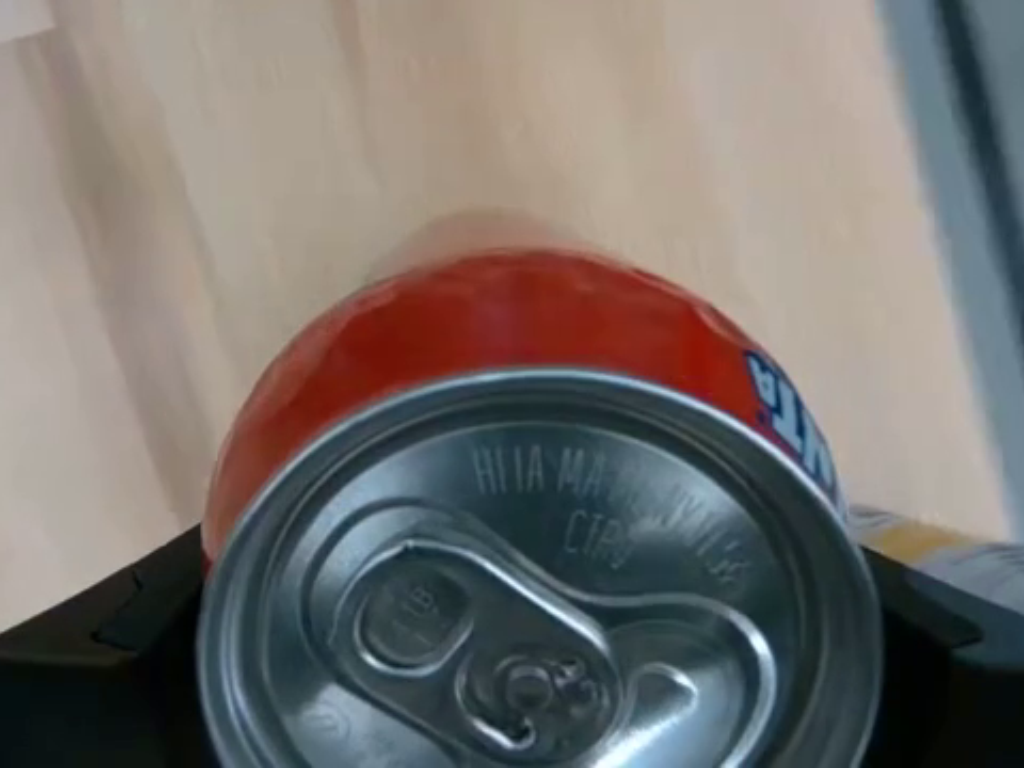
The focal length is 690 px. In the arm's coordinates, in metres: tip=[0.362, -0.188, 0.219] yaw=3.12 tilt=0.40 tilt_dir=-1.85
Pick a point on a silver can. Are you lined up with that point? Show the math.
Silver can: pixel (540, 579)
Spot straight below the gripper: (499, 506)
Offset right in the image: about -0.004 m
Offset up in the image: about -0.001 m
Image right, in the arm's axes = (cos(yaw), sin(yaw)) = (cos(3.12), sin(3.12)) = (-1.000, 0.022)
Image up, in the arm's axes = (-sin(yaw), cos(yaw)) = (-0.022, -1.000)
Move = offset right * image right + offset up * image up = -0.004 * (-1.000, 0.022) + (-0.001) * (-0.022, -1.000) = (0.004, 0.001) m
New position = tip + move = (0.362, -0.188) + (0.004, 0.001) = (0.366, -0.187) m
Distance to move = sqrt(0.004^2 + 0.001^2) = 0.004 m
Lined up (within 0.02 m)? 0.004 < 0.02, so yes
